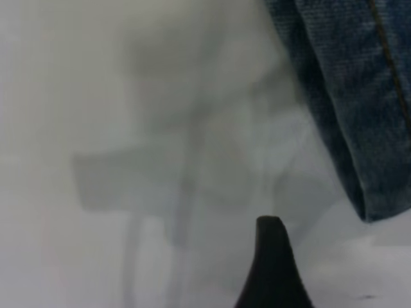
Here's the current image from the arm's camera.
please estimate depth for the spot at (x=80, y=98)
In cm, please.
The depth is 11.3 centimeters.

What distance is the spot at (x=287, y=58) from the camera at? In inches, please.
I'd say 4.4 inches.

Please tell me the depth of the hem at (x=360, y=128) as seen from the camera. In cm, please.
Close to 11.4 centimeters.

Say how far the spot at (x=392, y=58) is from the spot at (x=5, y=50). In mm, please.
Looks like 101 millimeters.

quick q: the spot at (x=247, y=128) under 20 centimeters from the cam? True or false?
True

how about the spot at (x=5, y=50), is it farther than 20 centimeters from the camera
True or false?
False

